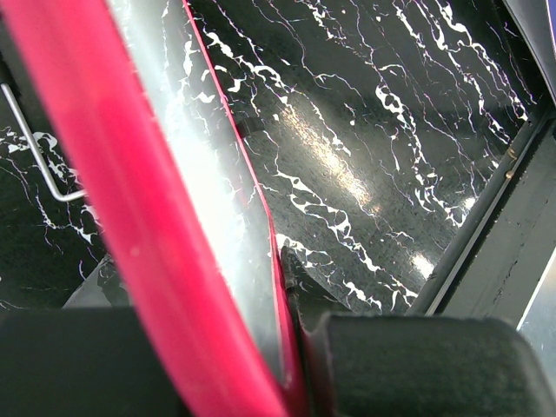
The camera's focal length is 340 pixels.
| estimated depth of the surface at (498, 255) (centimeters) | 45.1 |
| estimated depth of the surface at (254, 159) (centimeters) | 32.1 |
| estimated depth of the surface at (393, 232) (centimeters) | 38.4 |
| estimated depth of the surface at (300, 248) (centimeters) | 33.4 |
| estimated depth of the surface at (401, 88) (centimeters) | 40.2 |
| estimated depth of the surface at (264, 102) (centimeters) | 32.9 |
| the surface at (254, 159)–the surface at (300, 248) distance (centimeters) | 9.8 |
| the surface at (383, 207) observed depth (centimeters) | 38.1 |
